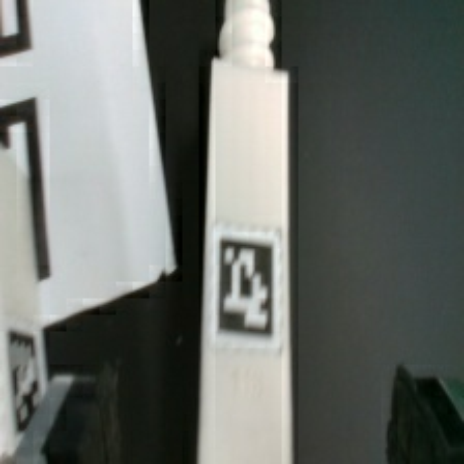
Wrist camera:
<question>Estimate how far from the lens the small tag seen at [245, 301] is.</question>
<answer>12 centimeters from the camera.</answer>
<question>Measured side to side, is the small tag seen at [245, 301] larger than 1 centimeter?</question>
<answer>Yes.</answer>
